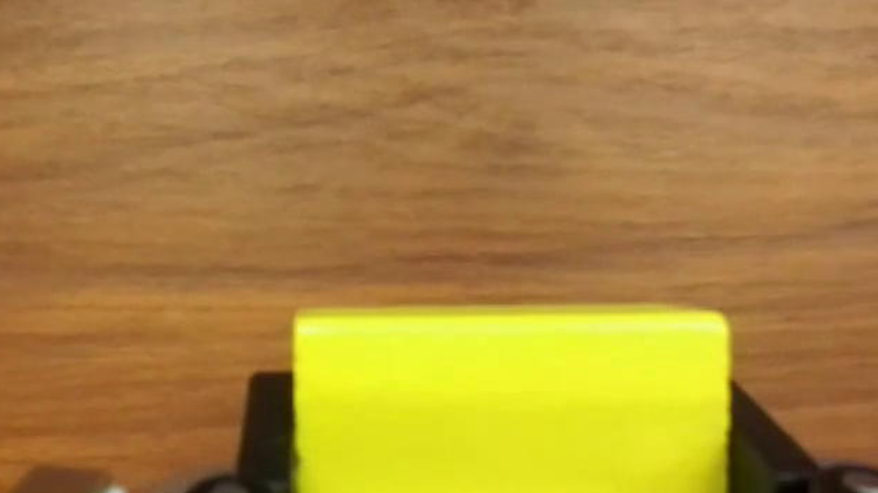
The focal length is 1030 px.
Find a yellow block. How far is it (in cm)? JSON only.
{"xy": [484, 415], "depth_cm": 14.2}
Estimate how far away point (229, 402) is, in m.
0.21
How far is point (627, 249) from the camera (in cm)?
21.2
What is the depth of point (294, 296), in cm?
21.5
